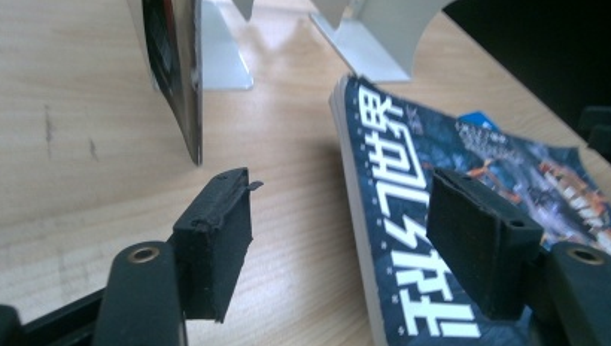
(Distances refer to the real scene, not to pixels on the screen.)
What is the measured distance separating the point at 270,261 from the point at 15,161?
0.498ft

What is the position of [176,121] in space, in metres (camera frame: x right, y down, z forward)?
(-0.093, -0.037, 0.233)

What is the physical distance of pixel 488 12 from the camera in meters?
1.243

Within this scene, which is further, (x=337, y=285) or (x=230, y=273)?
(x=337, y=285)

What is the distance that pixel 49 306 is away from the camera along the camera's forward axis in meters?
0.145

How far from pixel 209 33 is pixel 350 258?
245mm

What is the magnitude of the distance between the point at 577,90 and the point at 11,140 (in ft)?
4.277

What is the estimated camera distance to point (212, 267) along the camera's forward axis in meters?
0.069

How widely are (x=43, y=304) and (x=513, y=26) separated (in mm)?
1453

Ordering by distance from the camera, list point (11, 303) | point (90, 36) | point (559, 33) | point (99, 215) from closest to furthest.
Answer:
point (11, 303), point (99, 215), point (90, 36), point (559, 33)

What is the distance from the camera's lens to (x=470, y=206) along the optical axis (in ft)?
0.260

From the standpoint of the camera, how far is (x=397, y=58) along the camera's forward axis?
1.364ft

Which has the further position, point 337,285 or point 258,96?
point 258,96

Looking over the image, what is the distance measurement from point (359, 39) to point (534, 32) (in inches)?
40.01

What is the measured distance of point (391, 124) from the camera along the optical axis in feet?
0.766

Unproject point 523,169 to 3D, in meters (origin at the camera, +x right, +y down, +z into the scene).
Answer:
(0.183, -0.003, 0.268)

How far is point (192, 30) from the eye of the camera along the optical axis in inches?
5.72

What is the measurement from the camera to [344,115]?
0.217m

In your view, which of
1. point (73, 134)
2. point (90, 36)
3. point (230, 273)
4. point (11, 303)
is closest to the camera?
point (230, 273)

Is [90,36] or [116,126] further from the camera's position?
[90,36]

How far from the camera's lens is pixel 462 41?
1.904 feet

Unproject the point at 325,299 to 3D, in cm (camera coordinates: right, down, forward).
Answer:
(1.2, 7.6, 19.5)

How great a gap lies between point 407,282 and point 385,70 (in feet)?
0.986
